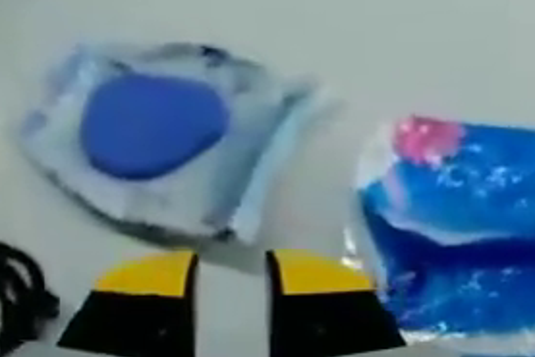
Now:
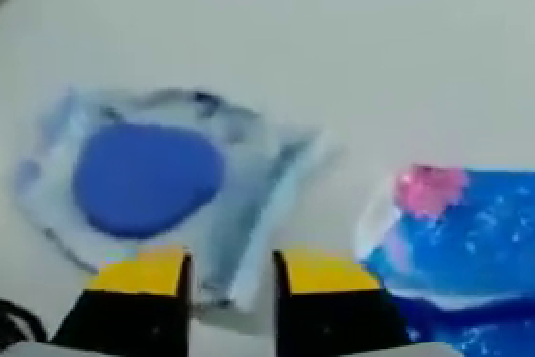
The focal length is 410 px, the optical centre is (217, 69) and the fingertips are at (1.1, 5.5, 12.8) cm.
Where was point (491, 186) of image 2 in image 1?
[485, 139]
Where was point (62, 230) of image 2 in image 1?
[66, 173]
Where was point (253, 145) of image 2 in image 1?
[258, 95]
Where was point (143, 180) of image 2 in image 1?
[149, 127]
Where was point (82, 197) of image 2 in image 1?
[87, 142]
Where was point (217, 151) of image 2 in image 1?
[223, 101]
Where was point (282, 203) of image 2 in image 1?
[284, 148]
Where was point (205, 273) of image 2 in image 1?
[207, 212]
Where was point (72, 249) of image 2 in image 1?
[75, 190]
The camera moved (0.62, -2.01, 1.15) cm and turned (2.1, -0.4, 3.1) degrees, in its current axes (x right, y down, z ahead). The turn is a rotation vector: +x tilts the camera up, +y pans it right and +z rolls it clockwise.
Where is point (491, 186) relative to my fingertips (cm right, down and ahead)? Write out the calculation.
Same point in image 1: (485, 139)
Lens distortion: too large to triangulate
Depth ≈ 14.6 cm
Right of the camera ≈ 12.1 cm
Down from the camera ≈ 5.2 cm
From the fingertips = (right, down, depth) − fingertips = (12.1, 5.2, 14.6) − (1.1, 5.5, 12.8) = (11.0, -0.3, 1.8) cm
Is that point where the fingertips would close? no
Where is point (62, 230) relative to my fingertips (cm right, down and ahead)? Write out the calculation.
Same point in image 1: (66, 173)
Lens distortion: too large to triangulate
Depth ≈ 22.3 cm
Right of the camera ≈ -9.4 cm
Down from the camera ≈ 9.9 cm
From the fingertips = (right, down, depth) − fingertips = (-9.4, 9.9, 22.3) − (1.1, 5.5, 12.8) = (-10.5, 4.4, 9.5) cm
Is that point where the fingertips would close? no
